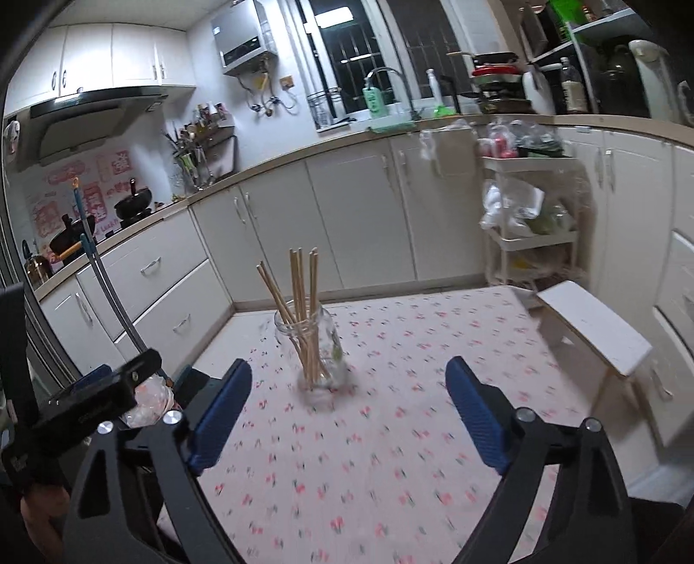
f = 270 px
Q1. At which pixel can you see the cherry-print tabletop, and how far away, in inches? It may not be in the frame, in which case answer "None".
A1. x=389, y=434, 11.1 in

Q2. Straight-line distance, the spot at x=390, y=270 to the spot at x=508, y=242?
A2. About 23.1 in.

